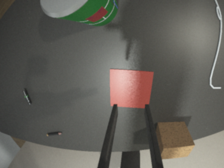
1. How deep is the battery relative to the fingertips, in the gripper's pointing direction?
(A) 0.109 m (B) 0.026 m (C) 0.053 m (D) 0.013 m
A
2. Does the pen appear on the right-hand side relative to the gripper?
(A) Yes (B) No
B
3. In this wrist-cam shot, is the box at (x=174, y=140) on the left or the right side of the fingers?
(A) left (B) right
B
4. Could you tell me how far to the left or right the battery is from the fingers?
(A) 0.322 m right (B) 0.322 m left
B
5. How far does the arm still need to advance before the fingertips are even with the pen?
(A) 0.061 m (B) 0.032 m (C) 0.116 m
C
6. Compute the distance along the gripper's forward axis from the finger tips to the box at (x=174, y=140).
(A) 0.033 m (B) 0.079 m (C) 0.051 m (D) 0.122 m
C
